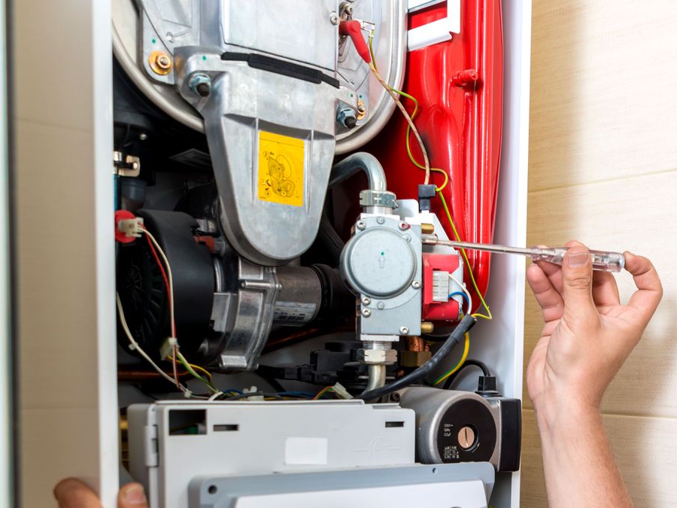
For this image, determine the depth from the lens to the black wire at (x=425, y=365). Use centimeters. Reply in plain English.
Maybe 83.4 centimetres.

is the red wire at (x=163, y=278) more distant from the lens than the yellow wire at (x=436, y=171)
Nope.

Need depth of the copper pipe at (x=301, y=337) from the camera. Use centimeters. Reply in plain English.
Close to 91.3 centimetres.

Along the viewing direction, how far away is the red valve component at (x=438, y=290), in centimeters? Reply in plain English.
Roughly 82.8 centimetres.

